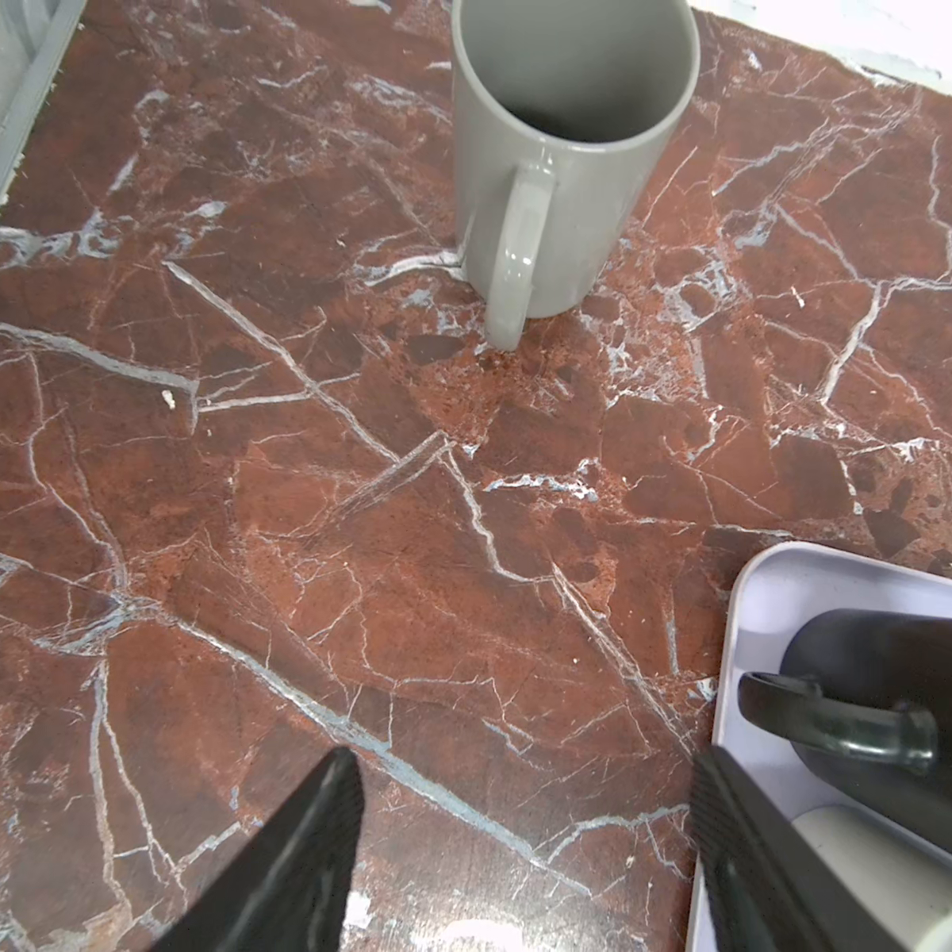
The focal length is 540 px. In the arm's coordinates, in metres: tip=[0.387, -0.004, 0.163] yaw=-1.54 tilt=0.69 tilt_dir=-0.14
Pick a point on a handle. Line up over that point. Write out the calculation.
Handle: at (781, 702)
Going straight down, the gripper lands at: (476, 671)
Error right in the picture ≈ 0.104 m
Error up in the picture ≈ -0.004 m
Picture right, in the arm's axes = (cos(yaw), sin(yaw)) = (cos(-1.54), sin(-1.54)) = (0.031, -1.000)
Picture up, in the arm's axes = (-sin(yaw), cos(yaw)) = (1.000, 0.031)
Move = error right × picture right + error up × picture up = 0.104 × (0.031, -1.000) + (-0.004) × (1.000, 0.031) = (-0.001, -0.104) m
Target = tip + move = (0.387, -0.004) + (-0.001, -0.104) = (0.386, -0.108) m
Distance to move = √((-0.001)² + (-0.104)²) = 0.104 m
Lined up to begin with (within 0.02 m)? 0.104 ≥ 0.02, so no
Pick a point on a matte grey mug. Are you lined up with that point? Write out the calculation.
Matte grey mug: at (574, 74)
Going straight down, the gripper lands at: (476, 671)
Error right in the picture ≈ 0.032 m
Error up in the picture ≈ 0.223 m
Picture right, in the arm's axes = (cos(yaw), sin(yaw)) = (cos(-1.54), sin(-1.54)) = (0.031, -1.000)
Picture up, in the arm's axes = (-sin(yaw), cos(yaw)) = (1.000, 0.031)
Move = error right × picture right + error up × picture up = 0.032 × (0.031, -1.000) + 0.223 × (1.000, 0.031) = (0.224, -0.025) m
Target = tip + move = (0.387, -0.004) + (0.224, -0.025) = (0.611, -0.029) m
Distance to move = √(0.224² + (-0.025)²) = 0.225 m
Lined up (within 0.02 m)? 0.225 ≥ 0.02, so no
